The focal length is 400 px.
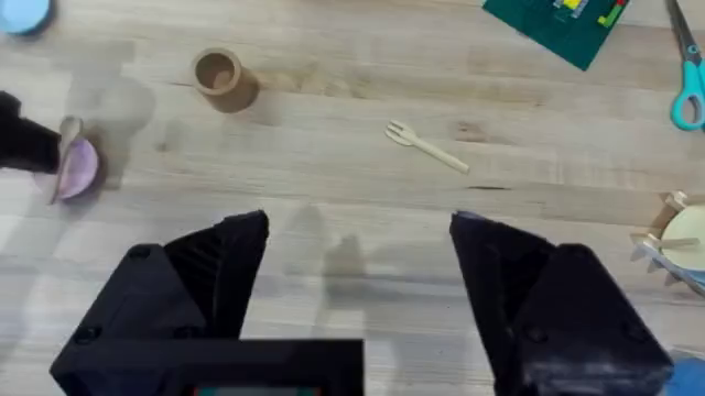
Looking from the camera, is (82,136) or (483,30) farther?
(483,30)

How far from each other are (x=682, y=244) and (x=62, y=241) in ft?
2.39

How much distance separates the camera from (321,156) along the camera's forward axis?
498 millimetres

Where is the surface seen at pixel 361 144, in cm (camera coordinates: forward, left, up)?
(50.2, -0.6, 6.0)

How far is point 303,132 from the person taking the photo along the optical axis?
50.3 cm

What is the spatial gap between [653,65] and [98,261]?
0.74 meters

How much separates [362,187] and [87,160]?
13.07 inches

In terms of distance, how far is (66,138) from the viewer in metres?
0.48

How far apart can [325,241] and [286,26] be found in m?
0.28

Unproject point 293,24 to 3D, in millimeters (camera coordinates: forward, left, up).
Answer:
(526, 83, 219)

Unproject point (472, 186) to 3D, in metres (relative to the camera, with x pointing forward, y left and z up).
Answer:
(0.499, -0.142, 0.007)

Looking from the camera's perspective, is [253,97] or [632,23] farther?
[632,23]

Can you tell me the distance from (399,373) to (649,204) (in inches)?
14.71

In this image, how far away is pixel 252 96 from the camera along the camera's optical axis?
50.1cm

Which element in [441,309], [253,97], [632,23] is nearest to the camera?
[441,309]

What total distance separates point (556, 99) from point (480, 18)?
14.7cm

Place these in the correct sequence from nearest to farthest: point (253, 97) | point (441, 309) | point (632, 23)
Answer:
point (441, 309)
point (253, 97)
point (632, 23)

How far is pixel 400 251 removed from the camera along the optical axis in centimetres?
48.3

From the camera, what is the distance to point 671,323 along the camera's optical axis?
48.0cm

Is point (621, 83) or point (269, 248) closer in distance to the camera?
point (269, 248)

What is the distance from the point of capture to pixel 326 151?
50.0 cm

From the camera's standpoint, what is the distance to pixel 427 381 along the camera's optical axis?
46.0 centimetres

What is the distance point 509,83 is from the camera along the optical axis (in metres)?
0.52
